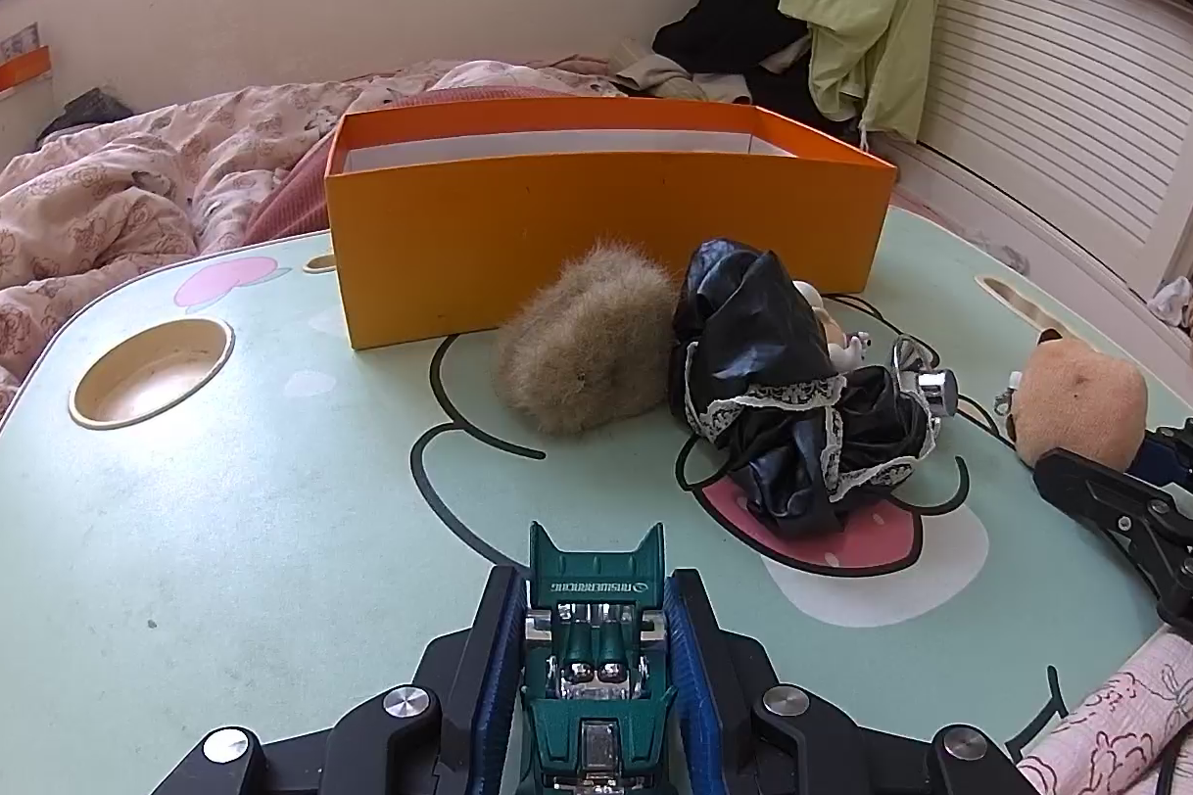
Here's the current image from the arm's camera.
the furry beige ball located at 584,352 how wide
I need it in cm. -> Approx. 5.0 centimeters.
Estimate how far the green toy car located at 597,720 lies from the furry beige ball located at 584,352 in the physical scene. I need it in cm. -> Approx. 9.3 centimeters.
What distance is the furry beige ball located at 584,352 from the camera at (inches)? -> Approx. 6.1 inches.
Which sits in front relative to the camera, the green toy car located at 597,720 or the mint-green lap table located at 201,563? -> The green toy car.
